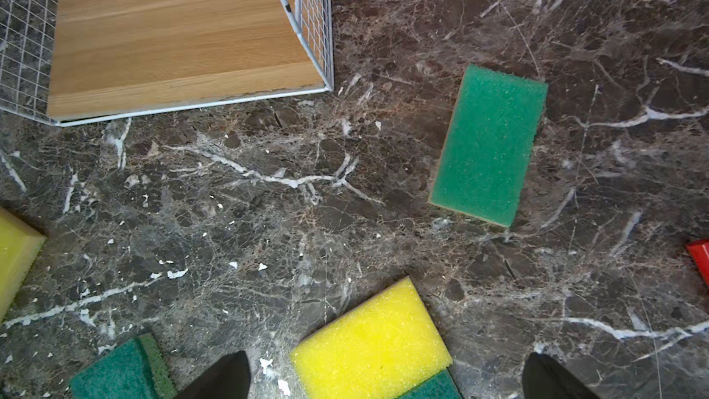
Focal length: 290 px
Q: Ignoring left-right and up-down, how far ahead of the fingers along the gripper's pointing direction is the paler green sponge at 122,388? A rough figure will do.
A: 9cm or so.
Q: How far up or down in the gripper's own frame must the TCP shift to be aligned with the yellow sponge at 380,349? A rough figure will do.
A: The TCP, moving up or down in gripper coordinates to center on the yellow sponge at 380,349, needs to go 11cm down.
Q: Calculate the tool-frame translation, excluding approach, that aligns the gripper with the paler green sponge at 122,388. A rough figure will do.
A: The gripper should go 22cm to the left and 15cm down.
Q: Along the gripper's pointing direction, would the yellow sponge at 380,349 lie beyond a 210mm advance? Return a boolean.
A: False
